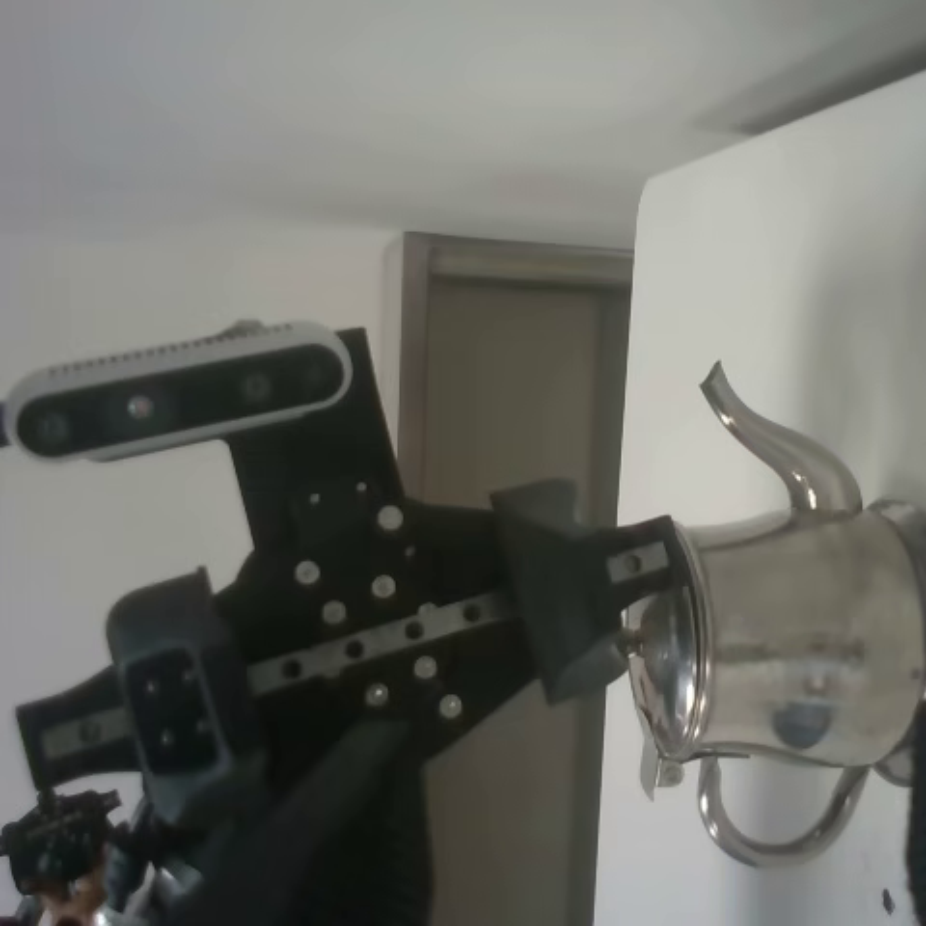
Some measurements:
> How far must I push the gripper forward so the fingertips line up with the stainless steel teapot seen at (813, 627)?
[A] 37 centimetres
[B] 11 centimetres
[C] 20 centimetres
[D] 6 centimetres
C
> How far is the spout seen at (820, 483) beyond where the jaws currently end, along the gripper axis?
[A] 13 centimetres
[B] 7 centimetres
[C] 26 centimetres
C
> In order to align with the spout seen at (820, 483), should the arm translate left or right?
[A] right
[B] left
A
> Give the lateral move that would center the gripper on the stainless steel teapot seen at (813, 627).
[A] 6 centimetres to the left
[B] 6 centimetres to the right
B
